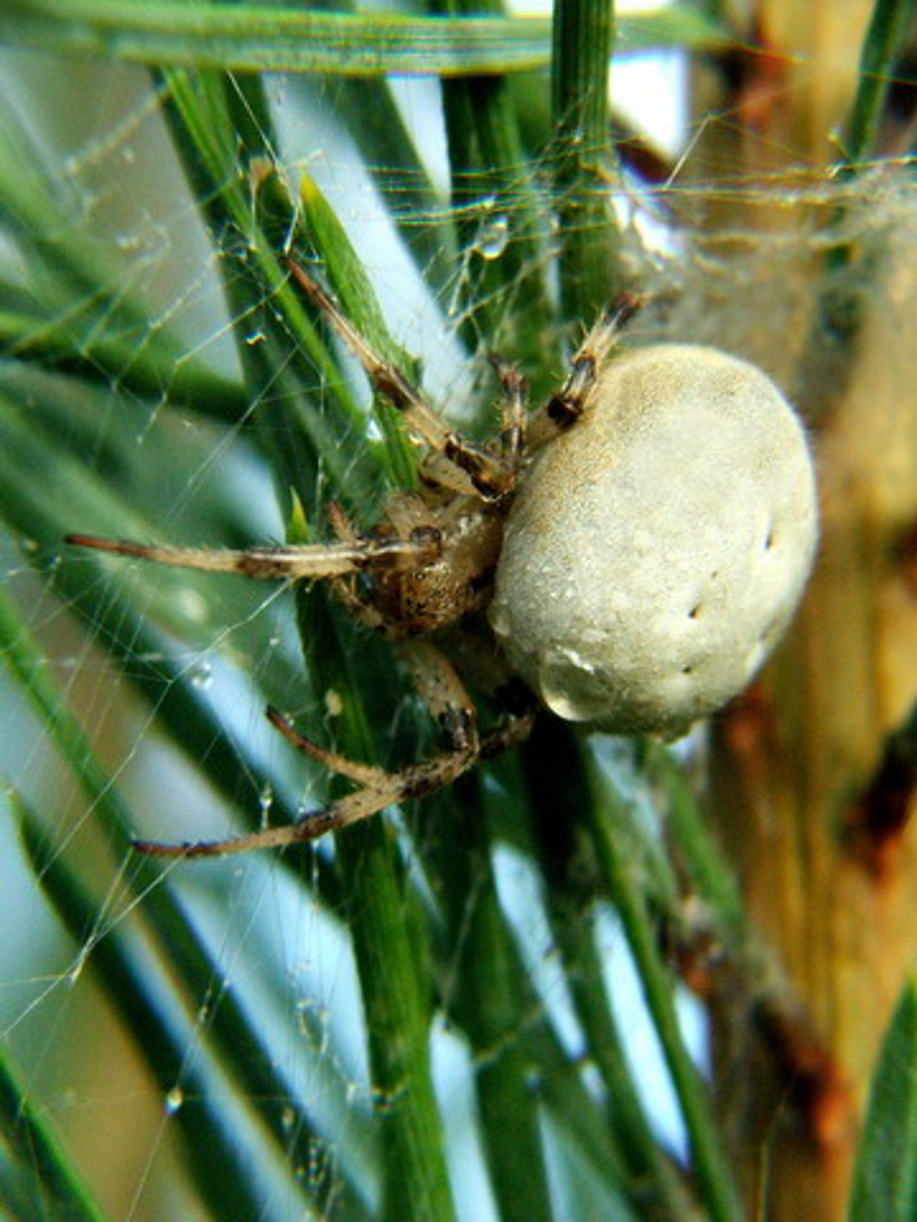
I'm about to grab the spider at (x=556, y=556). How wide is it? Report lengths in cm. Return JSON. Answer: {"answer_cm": 1.6}
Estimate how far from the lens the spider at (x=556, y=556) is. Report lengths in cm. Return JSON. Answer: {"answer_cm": 4.6}
